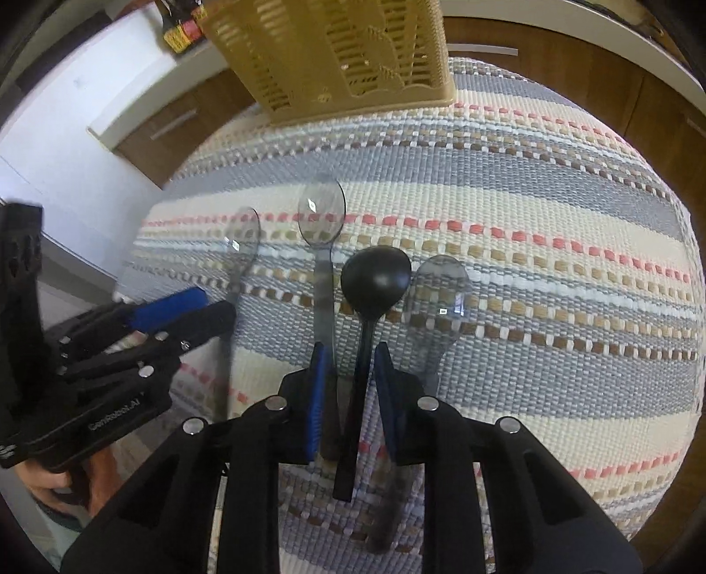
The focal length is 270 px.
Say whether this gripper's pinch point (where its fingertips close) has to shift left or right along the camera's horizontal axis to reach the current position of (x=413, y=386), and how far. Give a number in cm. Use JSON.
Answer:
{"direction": "right", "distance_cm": 2.1}

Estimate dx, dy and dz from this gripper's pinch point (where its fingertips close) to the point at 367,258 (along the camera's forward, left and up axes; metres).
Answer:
(0.010, -0.007, 0.051)

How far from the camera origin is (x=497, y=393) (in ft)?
0.36

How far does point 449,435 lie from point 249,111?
1.240ft

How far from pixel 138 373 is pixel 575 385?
0.20 m

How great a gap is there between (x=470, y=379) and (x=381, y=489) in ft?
0.23

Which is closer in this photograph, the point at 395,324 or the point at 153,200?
the point at 395,324

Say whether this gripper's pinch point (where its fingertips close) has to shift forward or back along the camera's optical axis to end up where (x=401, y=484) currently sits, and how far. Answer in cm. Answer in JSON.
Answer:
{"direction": "back", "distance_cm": 2.4}

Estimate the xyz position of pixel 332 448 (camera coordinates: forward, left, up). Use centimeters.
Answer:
(12.2, 1.0, -8.3)

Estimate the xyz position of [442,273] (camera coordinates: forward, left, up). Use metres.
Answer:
(0.137, -0.048, 0.008)

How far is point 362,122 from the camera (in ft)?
0.65

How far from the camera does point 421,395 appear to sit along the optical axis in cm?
8.6

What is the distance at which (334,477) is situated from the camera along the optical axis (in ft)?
0.38

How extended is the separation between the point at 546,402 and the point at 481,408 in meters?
0.04

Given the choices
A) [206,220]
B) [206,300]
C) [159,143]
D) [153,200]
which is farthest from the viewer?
[153,200]

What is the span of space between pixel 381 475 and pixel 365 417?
0.108ft

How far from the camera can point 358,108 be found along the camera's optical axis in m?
0.20

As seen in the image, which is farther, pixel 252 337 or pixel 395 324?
pixel 252 337

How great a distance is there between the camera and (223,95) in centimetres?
30.6

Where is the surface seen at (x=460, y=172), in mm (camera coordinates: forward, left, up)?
(154, -70, 74)

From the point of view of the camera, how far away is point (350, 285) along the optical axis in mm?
140

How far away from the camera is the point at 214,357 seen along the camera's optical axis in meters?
0.16

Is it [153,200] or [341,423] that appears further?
[153,200]

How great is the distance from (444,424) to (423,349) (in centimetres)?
6.1

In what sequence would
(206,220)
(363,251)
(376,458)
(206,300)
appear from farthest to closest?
(206,220) → (206,300) → (363,251) → (376,458)

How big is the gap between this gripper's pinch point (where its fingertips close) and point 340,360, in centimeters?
1.1

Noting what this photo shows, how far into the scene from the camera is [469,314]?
126 millimetres
